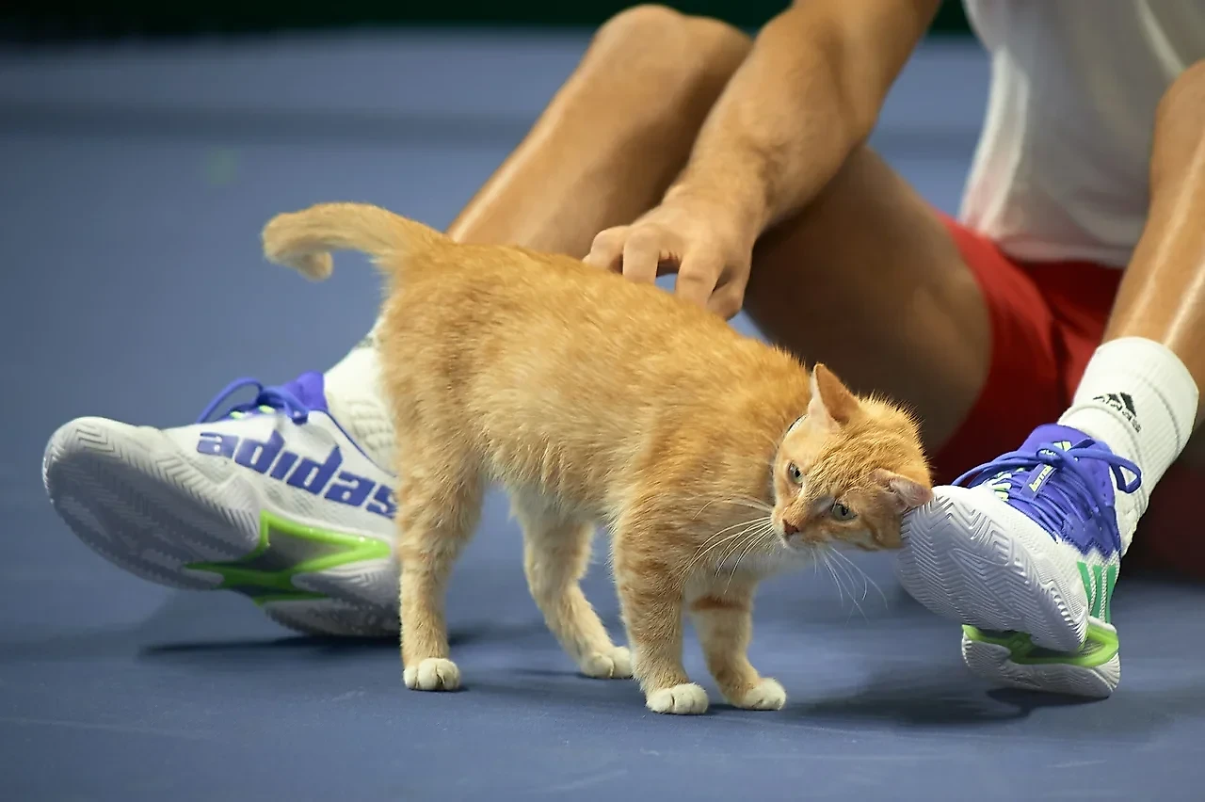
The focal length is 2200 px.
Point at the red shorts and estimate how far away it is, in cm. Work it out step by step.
Pixel: (1050, 379)
Endpoints: (949, 218), (1195, 577)
Size in pixels = sqrt((1195 - 949)^2 + (577 - 218)^2) = 435 px
Actual size: about 37.4 cm
Distance = focal length * actual size / size in pixels = 2200 * 37.4 / 435 = 189.1 cm
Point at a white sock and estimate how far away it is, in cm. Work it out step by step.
Pixel: (1136, 412)
Endpoints: (1127, 547), (1132, 337)
Size in pixels = sqrt((1132 - 1127)^2 + (547 - 337)^2) = 210 px
Actual size: about 14.9 cm
Distance = focal length * actual size / size in pixels = 2200 * 14.9 / 210 = 156.1 cm
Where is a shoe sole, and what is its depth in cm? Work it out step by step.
Pixel: (197, 529)
Endpoints: (45, 454), (396, 628)
Size in pixels = sqrt((396 - 45)^2 + (628 - 454)^2) = 392 px
Actual size: about 29.0 cm
Distance = focal length * actual size / size in pixels = 2200 * 29.0 / 392 = 162.8 cm
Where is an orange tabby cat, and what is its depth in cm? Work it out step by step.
Pixel: (606, 449)
Endpoints: (264, 247), (895, 546)
Size in pixels = sqrt((895 - 264)^2 + (546 - 247)^2) = 698 px
Actual size: about 49.0 cm
Distance = focal length * actual size / size in pixels = 2200 * 49.0 / 698 = 154.4 cm
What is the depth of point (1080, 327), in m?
1.939
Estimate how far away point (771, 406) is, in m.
1.489
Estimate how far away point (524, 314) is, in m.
1.578
